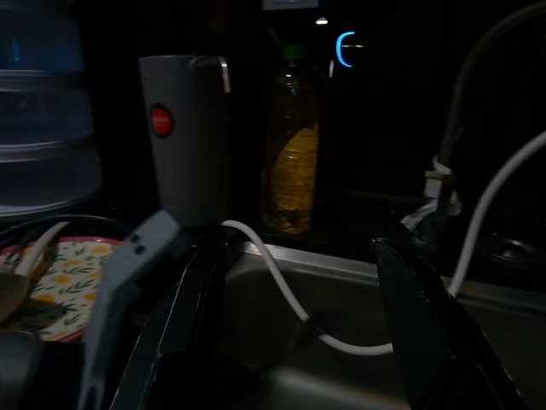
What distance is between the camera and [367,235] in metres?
0.516

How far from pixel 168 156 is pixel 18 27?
289mm

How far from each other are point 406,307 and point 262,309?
41.4 centimetres

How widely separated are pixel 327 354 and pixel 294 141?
0.306 m

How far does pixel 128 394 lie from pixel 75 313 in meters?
0.312

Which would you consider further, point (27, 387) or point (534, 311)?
point (534, 311)

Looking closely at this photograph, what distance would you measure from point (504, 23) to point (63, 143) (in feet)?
2.004

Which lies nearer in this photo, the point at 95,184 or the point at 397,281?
the point at 397,281

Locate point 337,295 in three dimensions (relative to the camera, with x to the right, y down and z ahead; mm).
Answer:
(89, 132, 472)

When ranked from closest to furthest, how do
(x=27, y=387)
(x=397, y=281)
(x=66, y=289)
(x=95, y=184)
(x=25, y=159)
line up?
(x=397, y=281) → (x=27, y=387) → (x=66, y=289) → (x=25, y=159) → (x=95, y=184)

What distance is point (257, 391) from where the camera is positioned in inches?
19.53

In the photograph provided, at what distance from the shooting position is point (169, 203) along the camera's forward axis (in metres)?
0.511

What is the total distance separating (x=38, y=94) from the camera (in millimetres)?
518

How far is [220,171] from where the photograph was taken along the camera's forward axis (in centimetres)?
50.2

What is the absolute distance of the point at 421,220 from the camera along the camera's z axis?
0.447 m

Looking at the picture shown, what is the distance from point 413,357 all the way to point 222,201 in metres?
0.455

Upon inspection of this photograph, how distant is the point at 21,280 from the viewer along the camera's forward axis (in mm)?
346

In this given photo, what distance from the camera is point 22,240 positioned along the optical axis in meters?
0.431

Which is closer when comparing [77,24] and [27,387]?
[27,387]

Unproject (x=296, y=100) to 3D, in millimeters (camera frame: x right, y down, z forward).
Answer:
(32, -133, 463)

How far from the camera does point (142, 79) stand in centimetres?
47.3

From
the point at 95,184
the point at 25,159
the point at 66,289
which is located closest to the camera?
the point at 66,289

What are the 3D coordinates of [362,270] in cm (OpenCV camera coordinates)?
(12.2, 9.6, 46.8)
